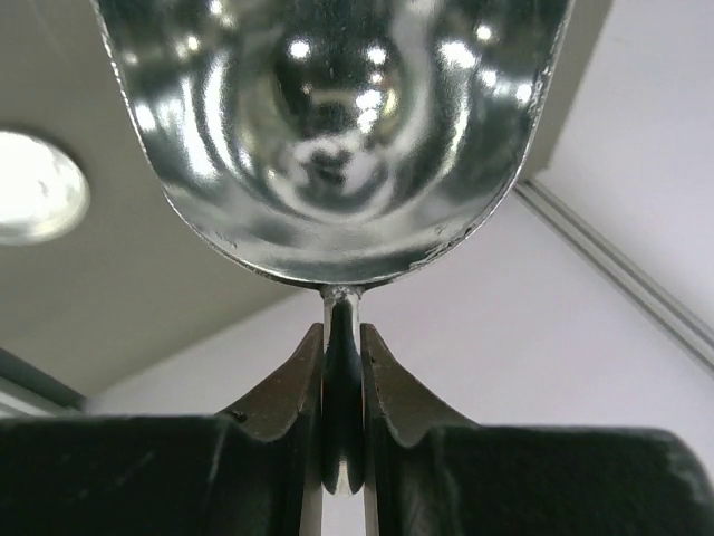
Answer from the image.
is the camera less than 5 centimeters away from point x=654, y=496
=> yes
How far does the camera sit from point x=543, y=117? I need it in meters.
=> 0.570 meters
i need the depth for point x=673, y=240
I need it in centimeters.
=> 54.9 centimeters
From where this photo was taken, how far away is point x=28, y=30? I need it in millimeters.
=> 244 millimeters
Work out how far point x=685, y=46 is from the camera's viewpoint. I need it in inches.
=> 17.4 inches
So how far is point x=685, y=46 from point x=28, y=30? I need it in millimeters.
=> 564 millimeters
